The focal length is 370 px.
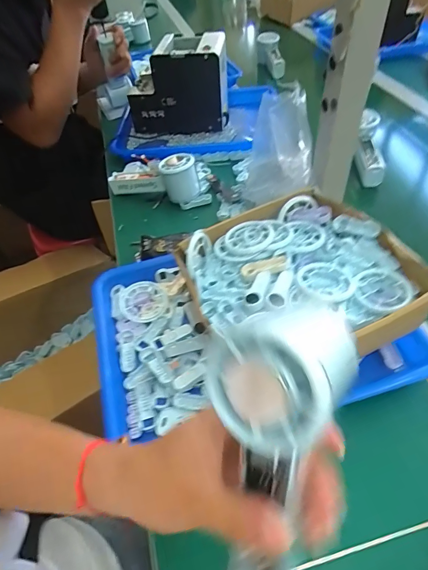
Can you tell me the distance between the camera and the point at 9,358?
833mm

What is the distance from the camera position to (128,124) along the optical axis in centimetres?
75.6

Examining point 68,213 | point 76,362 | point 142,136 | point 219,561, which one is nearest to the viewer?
point 219,561

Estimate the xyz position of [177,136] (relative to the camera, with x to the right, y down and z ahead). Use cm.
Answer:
(-7.2, -29.5, 72.8)

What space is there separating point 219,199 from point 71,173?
355 millimetres

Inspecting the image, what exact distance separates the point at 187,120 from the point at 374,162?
13.84 inches

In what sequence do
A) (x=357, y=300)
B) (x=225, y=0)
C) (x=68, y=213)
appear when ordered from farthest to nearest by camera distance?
(x=225, y=0) > (x=68, y=213) > (x=357, y=300)

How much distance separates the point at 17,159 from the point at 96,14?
0.307 m

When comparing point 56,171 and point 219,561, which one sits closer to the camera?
point 219,561

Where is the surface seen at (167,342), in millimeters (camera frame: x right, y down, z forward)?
(-53, 65, 416)

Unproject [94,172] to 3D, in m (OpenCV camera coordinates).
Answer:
(-0.243, -0.228, 0.741)

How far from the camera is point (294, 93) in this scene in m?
0.444

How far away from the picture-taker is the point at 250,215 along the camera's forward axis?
434 millimetres

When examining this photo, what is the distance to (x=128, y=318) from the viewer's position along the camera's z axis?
445mm

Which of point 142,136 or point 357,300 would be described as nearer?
point 357,300

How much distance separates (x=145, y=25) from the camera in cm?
115.2

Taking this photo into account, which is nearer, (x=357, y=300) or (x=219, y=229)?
(x=357, y=300)

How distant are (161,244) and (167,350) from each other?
158mm

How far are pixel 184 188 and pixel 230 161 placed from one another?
149 millimetres

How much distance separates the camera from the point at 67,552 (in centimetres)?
36.2

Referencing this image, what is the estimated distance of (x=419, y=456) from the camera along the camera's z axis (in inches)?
13.36

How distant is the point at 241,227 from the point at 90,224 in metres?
0.573

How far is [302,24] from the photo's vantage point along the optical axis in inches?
43.93
